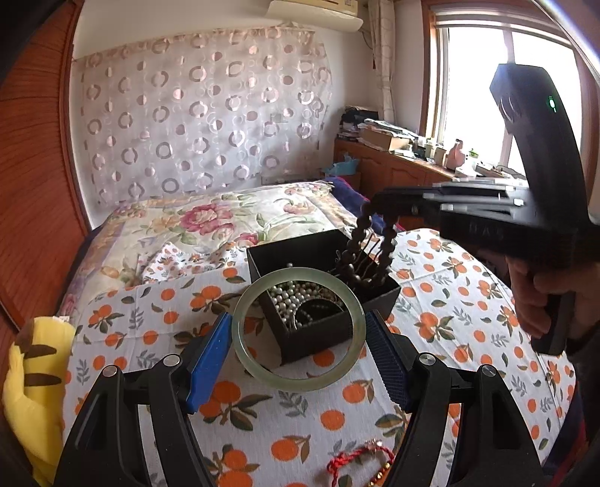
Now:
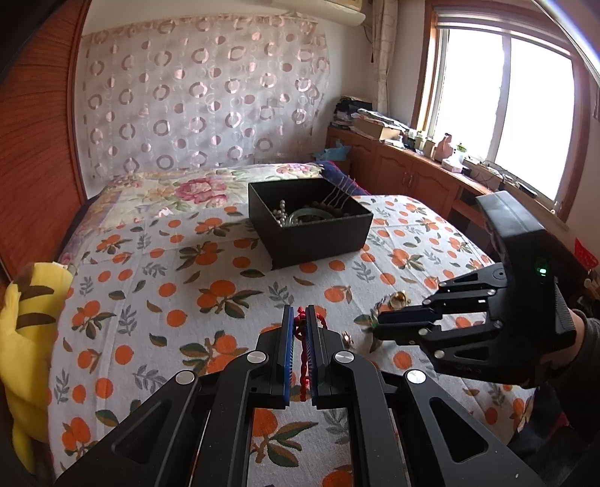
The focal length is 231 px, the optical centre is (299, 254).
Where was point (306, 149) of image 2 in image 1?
[314, 164]
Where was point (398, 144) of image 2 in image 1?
[408, 154]
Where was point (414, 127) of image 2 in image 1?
[423, 135]
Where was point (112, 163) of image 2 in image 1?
[117, 188]
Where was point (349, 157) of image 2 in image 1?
[359, 171]
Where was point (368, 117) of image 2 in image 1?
[375, 127]
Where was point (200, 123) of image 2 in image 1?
[203, 144]
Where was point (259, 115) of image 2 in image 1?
[263, 132]
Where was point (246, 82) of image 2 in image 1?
[247, 99]
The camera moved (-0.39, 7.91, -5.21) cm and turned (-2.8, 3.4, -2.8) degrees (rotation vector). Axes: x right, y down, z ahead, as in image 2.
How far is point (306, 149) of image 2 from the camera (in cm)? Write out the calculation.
In image 1: (314, 164)
Lens distortion: too large to triangulate
Depth by eye ≈ 215.6 cm
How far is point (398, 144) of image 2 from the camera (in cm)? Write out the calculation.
In image 1: (408, 154)
Lens distortion: too large to triangulate
Depth by eye ≈ 156.1 cm
